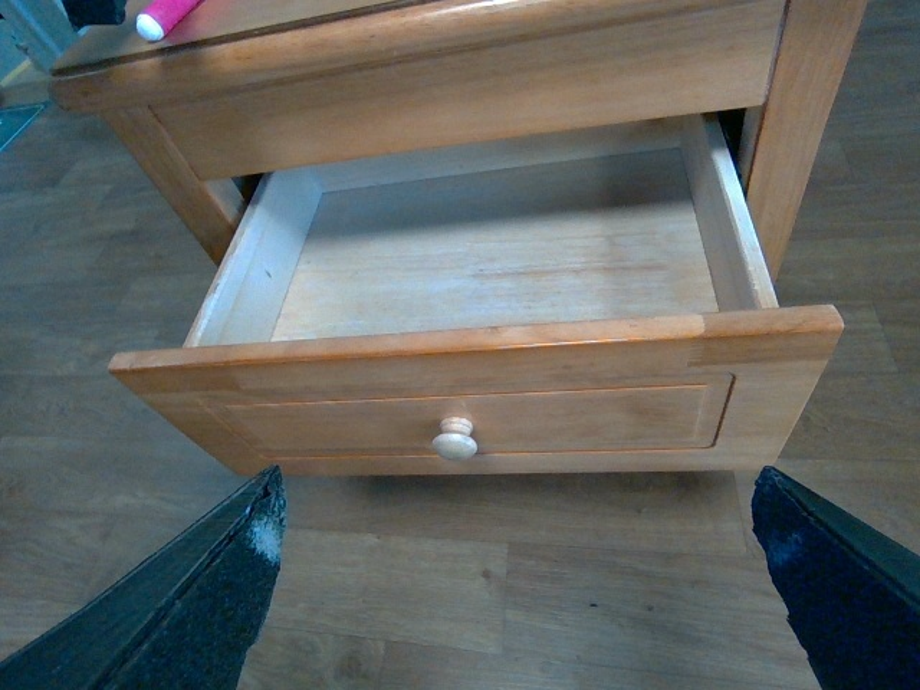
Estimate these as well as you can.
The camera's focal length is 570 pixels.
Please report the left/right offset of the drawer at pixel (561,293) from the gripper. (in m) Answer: Should be 0.064 metres to the right.
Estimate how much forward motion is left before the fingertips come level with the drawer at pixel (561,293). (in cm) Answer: Approximately 30.7 centimetres.
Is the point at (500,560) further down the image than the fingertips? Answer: Yes.
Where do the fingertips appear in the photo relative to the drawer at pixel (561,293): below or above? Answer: The fingertips appear below the drawer at pixel (561,293) in the photo.
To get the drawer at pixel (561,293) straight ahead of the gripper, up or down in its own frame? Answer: Go down.
